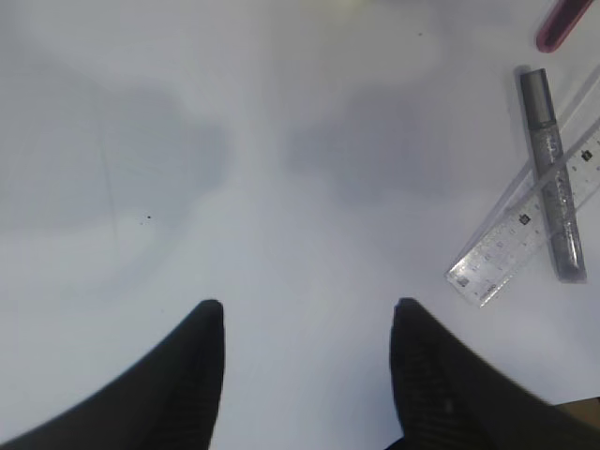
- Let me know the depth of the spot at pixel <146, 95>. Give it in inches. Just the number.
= 8.9
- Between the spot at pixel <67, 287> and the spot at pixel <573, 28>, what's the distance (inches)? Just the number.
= 12.3
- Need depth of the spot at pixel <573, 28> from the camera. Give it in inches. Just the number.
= 10.8
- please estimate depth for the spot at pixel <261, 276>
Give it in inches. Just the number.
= 9.6
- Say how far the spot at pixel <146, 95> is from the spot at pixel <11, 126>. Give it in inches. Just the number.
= 2.4
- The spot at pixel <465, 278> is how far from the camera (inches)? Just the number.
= 10.7
